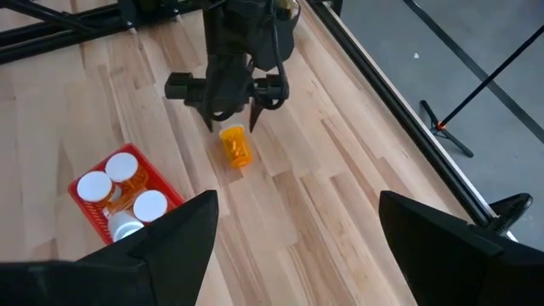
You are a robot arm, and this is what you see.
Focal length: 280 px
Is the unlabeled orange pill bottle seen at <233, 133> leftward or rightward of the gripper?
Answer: Left.
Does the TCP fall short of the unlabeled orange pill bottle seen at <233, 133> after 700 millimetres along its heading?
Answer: No.
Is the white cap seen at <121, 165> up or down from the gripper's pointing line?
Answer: Down.
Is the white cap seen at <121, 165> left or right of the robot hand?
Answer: Left.
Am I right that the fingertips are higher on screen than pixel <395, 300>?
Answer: Yes.
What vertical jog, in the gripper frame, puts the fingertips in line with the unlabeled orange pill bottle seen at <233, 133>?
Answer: 78 millimetres down.
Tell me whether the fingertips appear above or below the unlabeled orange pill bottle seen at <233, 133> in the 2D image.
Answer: Below.
